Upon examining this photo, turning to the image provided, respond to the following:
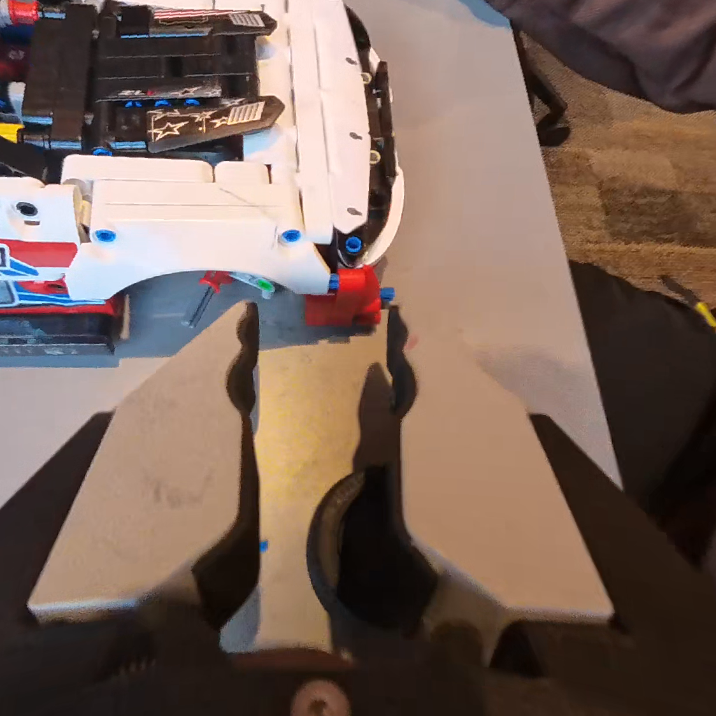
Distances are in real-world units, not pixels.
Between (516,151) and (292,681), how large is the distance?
0.230 meters

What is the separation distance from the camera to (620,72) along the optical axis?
29.8 cm

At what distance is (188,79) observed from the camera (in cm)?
14.4

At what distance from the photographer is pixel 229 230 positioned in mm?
135

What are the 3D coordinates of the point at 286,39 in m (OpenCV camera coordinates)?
(-0.024, -0.104, 0.166)

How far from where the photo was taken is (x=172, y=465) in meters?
0.080

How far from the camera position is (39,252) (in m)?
0.129

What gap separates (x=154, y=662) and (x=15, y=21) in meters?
0.179

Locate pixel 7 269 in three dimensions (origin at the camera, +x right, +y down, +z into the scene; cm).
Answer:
(-9.6, -2.4, 13.4)

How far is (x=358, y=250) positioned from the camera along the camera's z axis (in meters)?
0.153

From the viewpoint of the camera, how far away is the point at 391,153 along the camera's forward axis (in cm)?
16.8

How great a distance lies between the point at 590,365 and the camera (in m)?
0.199

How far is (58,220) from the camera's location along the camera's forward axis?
0.419ft

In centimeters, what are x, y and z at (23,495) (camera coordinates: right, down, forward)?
(-5.1, 2.1, 7.4)
